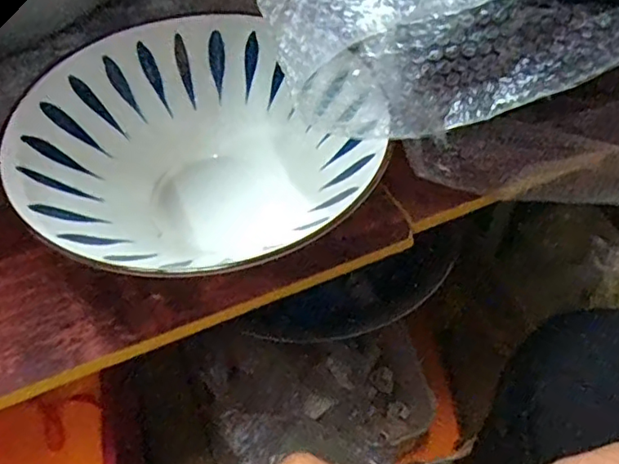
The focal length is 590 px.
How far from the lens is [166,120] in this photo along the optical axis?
365 mm

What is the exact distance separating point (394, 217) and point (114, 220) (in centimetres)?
15.8

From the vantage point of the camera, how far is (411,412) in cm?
68.6

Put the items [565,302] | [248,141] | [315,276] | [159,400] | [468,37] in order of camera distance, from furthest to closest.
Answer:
1. [565,302]
2. [159,400]
3. [248,141]
4. [315,276]
5. [468,37]

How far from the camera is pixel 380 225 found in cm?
34.6

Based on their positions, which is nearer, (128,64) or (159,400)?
(128,64)

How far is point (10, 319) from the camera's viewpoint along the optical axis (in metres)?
0.314

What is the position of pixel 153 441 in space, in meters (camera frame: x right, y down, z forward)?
(-0.134, 0.180, 0.507)

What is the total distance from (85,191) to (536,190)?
0.266 m

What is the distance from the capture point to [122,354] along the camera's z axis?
30.6 cm

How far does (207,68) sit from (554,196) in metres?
0.234

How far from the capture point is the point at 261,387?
1.880 feet

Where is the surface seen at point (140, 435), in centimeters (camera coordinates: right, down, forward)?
(-14.4, 17.4, 50.5)

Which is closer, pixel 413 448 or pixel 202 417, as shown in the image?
pixel 202 417

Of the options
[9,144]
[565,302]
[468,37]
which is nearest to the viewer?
[468,37]

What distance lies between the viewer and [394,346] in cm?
69.4

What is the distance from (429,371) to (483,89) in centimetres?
48.9

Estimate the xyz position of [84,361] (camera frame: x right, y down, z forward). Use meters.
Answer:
(-0.115, 0.066, 0.302)

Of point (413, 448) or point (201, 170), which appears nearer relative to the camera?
point (201, 170)

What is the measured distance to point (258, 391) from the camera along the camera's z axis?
1.867ft

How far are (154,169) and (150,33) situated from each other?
0.083 metres

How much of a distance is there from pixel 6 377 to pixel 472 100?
26.3cm

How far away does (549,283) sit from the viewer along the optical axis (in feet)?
2.169
